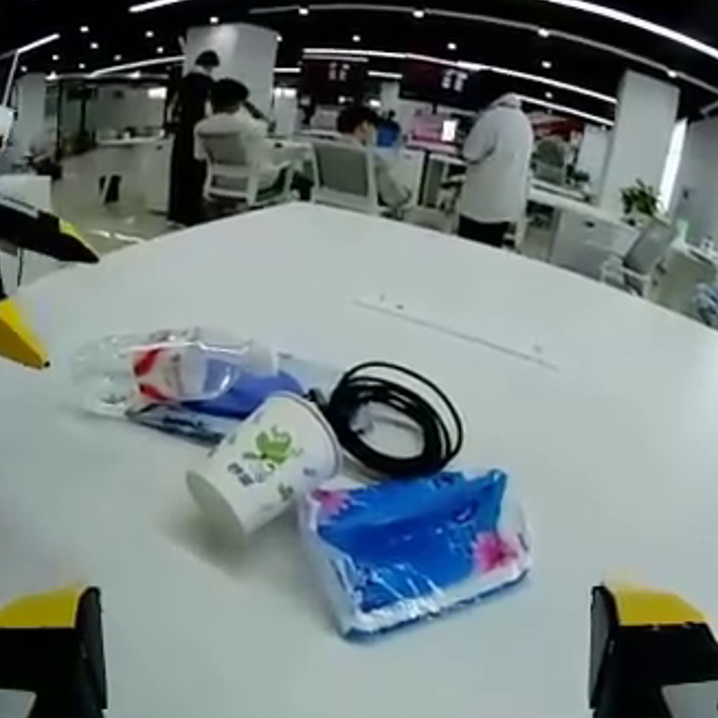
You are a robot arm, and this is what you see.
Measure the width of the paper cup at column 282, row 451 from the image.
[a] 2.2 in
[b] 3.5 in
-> a
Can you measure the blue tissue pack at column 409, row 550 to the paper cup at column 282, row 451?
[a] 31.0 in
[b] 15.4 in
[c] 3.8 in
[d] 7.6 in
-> c
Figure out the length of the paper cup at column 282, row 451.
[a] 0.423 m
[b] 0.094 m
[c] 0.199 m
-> b
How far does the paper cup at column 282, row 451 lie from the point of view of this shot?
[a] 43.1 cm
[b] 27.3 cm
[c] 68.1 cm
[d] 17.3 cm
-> b
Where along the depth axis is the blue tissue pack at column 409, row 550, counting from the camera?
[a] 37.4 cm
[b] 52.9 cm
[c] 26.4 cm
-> c
